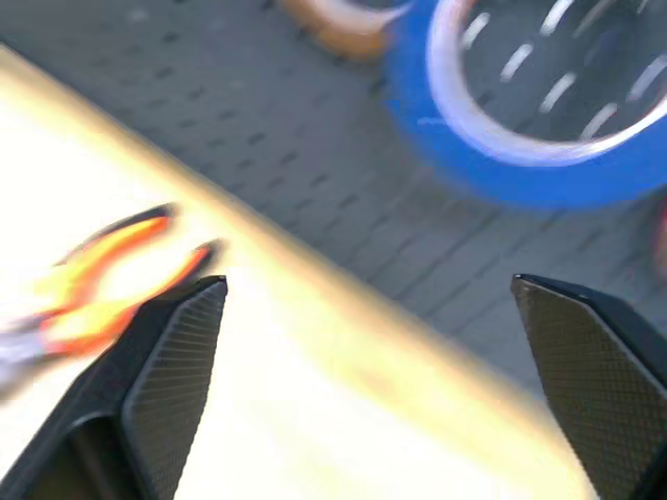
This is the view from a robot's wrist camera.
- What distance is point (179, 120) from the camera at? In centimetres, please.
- It's roughly 27.5 cm from the lens.
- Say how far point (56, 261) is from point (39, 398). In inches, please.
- Around 3.0 in, point to point.
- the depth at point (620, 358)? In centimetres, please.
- Depth: 6.5 cm.
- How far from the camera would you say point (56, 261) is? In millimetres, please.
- Around 230 mm.
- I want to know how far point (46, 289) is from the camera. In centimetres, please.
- The depth is 21.9 cm.
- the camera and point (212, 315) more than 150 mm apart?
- no
